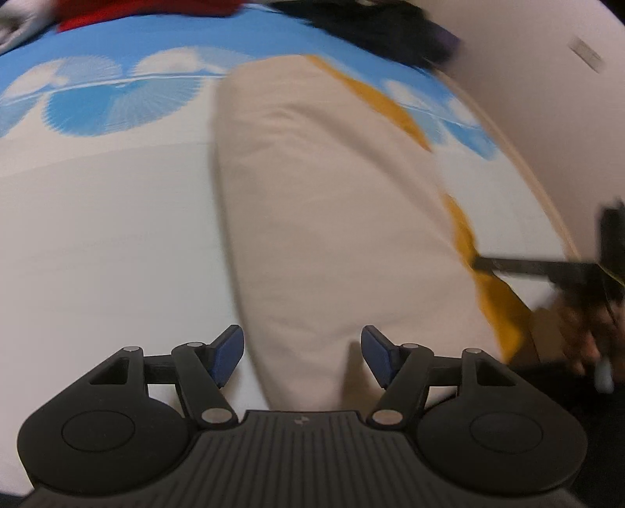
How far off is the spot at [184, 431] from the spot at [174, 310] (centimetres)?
Approx. 17.0 cm
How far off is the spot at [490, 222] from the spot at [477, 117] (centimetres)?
Approx. 65.1 cm
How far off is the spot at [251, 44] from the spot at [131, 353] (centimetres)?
Approx. 68.7 cm
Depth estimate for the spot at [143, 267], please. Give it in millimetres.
Approx. 213 mm
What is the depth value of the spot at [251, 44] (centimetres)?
Approx. 52.3 cm
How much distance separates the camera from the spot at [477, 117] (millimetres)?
Approx. 845 mm
